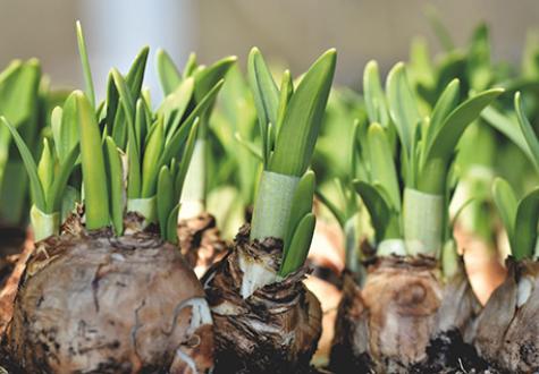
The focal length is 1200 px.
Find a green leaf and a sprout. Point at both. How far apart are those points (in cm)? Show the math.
Green leaf: pixel (92, 166), depth ≈ 36.4 cm
Sprout: pixel (287, 153), depth ≈ 37.1 cm
Difference across the image ≈ 6.0 cm
Depth difference = 37.1 - 36.4 = 0.7 cm
Total distance = √(difference across the image² + depth difference²) = √(6.0² + 0.7²) = 6.0 cm
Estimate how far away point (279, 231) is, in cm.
37.5
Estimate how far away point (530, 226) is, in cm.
38.7
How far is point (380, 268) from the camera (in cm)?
40.6
